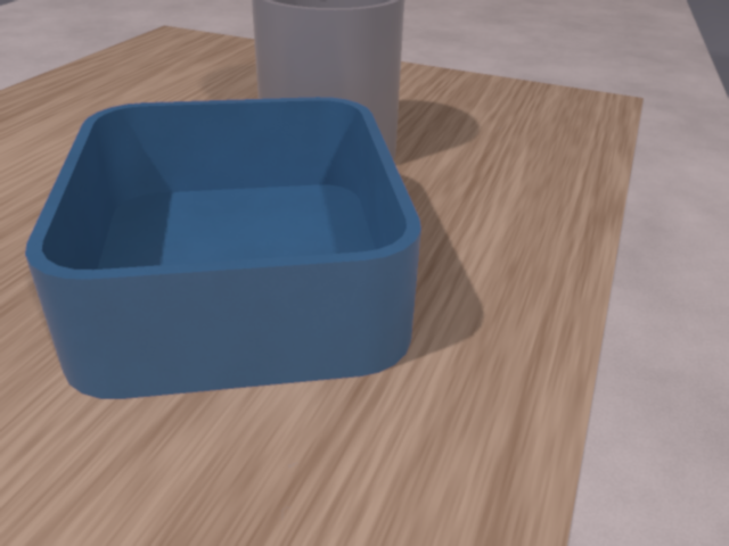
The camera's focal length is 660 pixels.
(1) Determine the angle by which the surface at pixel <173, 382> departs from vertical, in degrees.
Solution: 0 deg
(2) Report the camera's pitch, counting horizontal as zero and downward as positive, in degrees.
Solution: 35 deg
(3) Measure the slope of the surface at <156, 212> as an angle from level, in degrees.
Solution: 0 deg
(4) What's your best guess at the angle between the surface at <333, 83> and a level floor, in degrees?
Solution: 90 deg
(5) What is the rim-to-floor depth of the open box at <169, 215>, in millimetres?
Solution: 42 millimetres
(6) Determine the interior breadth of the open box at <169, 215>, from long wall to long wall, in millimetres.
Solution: 110 millimetres
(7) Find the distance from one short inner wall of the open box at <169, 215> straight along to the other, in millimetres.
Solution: 124 millimetres
